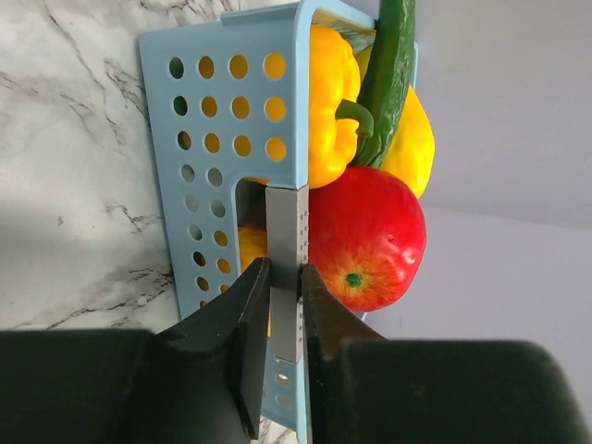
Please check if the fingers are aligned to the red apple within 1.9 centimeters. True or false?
False
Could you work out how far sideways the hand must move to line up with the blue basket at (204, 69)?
Left: 3.1 centimeters
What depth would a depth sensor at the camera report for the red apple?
About 17.0 centimeters
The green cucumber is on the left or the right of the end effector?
Right
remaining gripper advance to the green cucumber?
About 10.7 centimeters
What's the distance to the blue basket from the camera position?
About 14.2 centimeters
